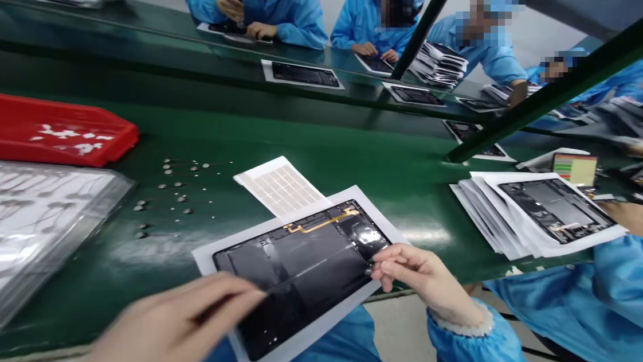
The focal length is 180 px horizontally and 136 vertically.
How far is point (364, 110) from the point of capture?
99.1 cm

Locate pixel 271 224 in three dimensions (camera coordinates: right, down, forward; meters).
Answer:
(-0.077, 0.091, 0.303)

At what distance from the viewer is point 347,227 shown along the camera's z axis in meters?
0.31

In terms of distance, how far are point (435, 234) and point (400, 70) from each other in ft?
3.10

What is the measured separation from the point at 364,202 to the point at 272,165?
0.19m

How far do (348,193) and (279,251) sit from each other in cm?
17.3

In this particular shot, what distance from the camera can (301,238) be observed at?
29.8cm

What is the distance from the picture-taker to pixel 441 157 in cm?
47.8

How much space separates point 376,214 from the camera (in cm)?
33.2

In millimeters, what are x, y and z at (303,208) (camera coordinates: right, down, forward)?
(-29, 65, 324)

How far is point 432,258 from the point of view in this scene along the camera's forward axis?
0.660 ft

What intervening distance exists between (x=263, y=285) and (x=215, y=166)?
0.879ft

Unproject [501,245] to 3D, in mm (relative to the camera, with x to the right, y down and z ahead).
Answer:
(349, 168, 301)

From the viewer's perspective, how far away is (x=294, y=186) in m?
0.34

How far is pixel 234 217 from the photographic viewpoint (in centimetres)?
30.8

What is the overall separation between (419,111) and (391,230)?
645 mm

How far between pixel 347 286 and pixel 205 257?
0.20 meters

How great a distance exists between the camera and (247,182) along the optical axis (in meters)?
0.32
